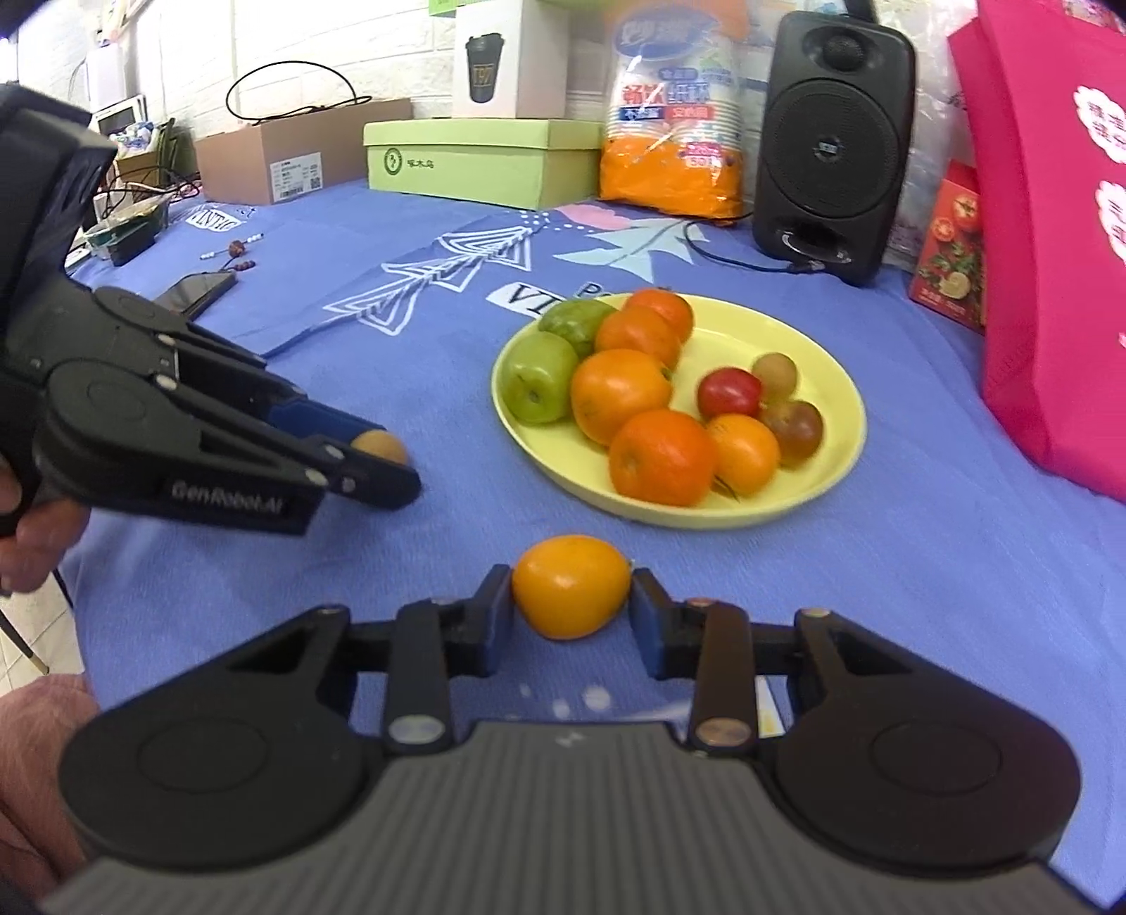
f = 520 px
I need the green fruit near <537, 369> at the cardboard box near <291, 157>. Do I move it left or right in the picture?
left
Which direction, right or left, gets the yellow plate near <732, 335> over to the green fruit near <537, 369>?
left
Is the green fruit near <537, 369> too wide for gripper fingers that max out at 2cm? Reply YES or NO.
YES.
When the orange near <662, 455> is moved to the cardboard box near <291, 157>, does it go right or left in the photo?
left
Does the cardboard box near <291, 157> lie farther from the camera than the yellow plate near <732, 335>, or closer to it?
farther
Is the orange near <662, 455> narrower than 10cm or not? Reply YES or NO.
YES.
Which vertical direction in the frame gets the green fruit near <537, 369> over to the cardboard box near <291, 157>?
up
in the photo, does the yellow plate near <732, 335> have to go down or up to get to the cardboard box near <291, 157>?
up
